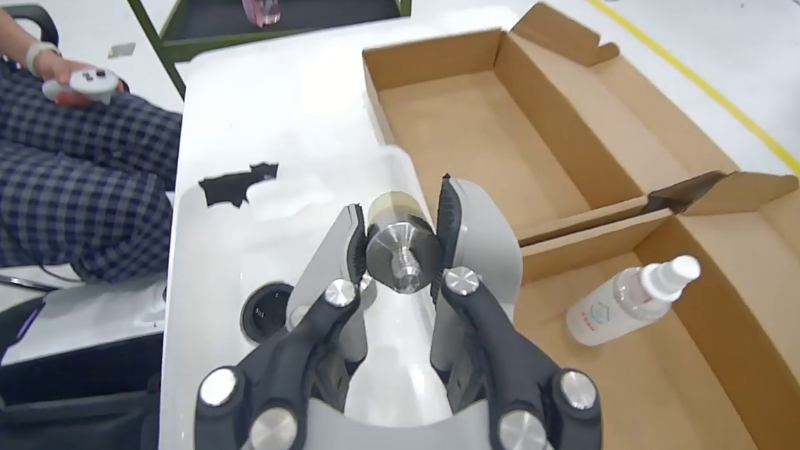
(1) For a two-finger grasp, how wide is the little bottle at pixel (635, 297), in cm? Leave out the unit.
Solution: 3.9
(2) please estimate depth for the little bottle at pixel (635, 297)
(in cm) Leave out the unit.
Solution: 21.5
